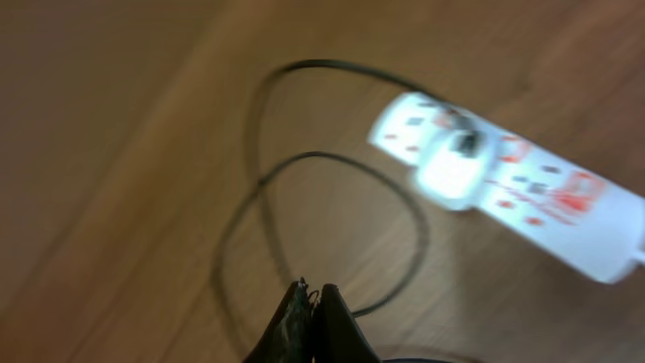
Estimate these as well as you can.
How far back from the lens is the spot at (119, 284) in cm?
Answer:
45.3 centimeters
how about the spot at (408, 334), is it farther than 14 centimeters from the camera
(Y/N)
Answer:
Y
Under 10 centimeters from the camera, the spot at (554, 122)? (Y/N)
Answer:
N
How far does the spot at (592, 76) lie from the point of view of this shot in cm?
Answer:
25.8 centimeters
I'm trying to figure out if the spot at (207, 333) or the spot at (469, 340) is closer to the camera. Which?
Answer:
the spot at (469, 340)
